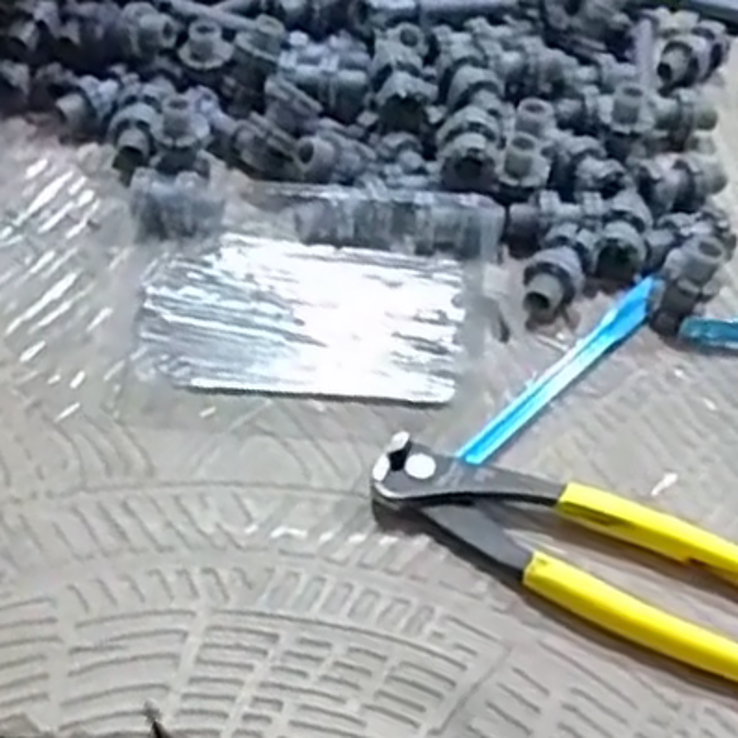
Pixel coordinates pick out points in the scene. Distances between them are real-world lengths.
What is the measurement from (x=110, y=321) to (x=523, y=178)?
0.179 m

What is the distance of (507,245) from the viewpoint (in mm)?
498

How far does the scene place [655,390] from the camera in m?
0.460

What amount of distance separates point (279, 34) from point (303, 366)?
0.573 ft

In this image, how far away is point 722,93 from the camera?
58.4 cm

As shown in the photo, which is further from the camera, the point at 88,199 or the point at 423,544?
the point at 88,199

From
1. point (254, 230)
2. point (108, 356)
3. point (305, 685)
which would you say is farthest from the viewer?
point (254, 230)

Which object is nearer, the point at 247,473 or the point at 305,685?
the point at 305,685

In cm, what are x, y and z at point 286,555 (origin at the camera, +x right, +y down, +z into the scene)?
(-2.8, 6.3, 40.4)

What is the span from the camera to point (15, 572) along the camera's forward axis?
1.287 ft

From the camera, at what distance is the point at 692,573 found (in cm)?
40.0

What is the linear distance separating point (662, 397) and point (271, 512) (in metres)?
0.157

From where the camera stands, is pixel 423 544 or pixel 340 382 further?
pixel 340 382

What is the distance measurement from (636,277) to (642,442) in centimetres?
8.1

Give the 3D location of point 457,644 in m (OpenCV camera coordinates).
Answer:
(0.028, 0.089, 0.382)

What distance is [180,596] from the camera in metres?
0.390

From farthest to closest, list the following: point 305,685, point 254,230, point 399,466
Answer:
point 254,230 > point 399,466 > point 305,685

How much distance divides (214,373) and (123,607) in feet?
0.337

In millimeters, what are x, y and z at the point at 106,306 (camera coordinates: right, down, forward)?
(-104, -24, 471)

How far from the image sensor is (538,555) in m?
0.393

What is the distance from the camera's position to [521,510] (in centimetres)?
41.2

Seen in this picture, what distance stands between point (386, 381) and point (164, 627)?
129 millimetres

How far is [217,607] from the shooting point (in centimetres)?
38.9
